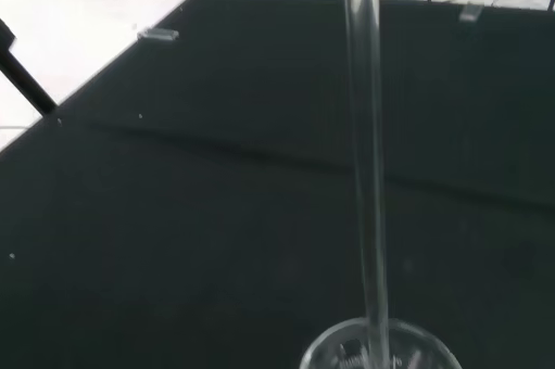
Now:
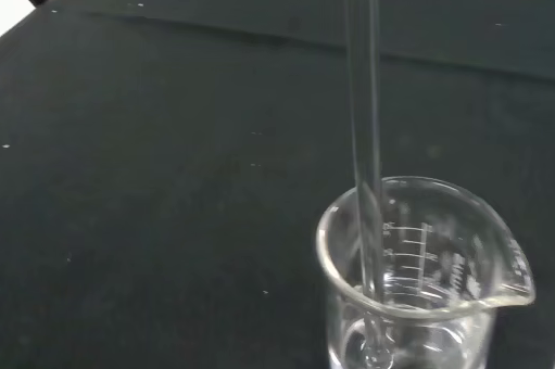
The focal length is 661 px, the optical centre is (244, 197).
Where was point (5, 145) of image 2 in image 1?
[12, 255]
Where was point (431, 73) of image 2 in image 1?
[405, 191]
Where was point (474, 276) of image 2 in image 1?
out of view
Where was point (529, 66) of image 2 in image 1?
[494, 187]
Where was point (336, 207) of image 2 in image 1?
[315, 346]
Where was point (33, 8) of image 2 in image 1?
[40, 116]
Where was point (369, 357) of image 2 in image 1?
out of view
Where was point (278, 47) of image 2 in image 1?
[266, 161]
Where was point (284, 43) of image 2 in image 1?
[271, 158]
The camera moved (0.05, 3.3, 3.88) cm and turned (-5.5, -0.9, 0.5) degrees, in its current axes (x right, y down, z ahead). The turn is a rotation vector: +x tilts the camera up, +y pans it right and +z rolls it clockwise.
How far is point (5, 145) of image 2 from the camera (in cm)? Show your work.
In image 1: (12, 255)
Lens distortion: small
Corrected for the turn = (12, 255) rotated by (5.5, 0.9, -0.5) degrees = (25, 193)
Disparity in y = 193 − 145 = 48 px
Pixels from centre = 193 − 197 = -4 px
Depth = (focal length × move down − pixels from centre × move ahead) / disparity = (661 × 3.3 − (-4) × 3.88) / 48 = (2181.3 − (-15.52)) / 48 = 2196.82 / 48 = 45.8 cm
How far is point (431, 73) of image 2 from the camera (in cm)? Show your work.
In image 1: (405, 191)
Lens distortion: small
Corrected for the turn = (405, 191) rotated by (5.5, 0.9, -0.5) degrees = (417, 126)
Disparity in y = 126 − 73 = 53 px
Pixels from centre = 126 − 197 = -71 px
Depth = (focal length × move down − pixels from centre × move ahead) / disparity = (661 × 3.3 − (-71) × 3.88) / 53 = (2181.3 − (-275.48)) / 53 = 2456.78 / 53 = 46.4 cm
